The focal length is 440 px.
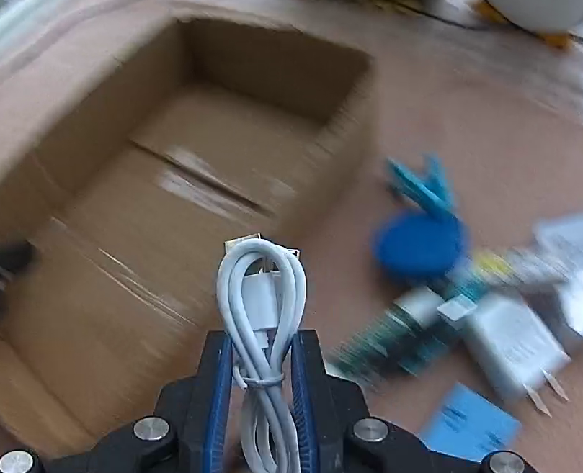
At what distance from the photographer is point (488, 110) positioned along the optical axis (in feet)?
0.961

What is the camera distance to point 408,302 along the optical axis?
0.706ft

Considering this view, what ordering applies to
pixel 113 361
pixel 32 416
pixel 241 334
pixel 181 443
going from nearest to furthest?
1. pixel 181 443
2. pixel 241 334
3. pixel 32 416
4. pixel 113 361

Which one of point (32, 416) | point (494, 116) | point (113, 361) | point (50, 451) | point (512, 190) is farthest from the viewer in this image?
point (494, 116)

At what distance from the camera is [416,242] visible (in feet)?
0.732

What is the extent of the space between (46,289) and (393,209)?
0.729ft

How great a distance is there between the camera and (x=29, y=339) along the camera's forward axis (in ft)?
0.772

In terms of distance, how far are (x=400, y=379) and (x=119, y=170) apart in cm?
23.2

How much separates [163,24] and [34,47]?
274 millimetres

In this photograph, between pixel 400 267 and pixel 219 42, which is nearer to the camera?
pixel 400 267

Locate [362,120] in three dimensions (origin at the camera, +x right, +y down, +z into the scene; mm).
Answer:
(39, -62, 233)

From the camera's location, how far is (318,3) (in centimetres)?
39.5

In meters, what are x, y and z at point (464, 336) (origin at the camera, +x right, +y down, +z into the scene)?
(0.086, 0.049, 0.205)

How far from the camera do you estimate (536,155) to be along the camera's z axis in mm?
268

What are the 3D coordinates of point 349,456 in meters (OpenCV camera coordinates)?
(0.011, 0.041, 0.076)

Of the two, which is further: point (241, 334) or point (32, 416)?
point (32, 416)

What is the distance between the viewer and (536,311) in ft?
0.677

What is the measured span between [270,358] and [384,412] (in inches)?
4.46

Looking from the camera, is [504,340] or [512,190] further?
[512,190]

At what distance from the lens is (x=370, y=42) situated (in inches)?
13.80

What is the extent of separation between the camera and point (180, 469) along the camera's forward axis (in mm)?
71

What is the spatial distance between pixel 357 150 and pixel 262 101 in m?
0.097

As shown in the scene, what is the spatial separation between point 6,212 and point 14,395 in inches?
4.89
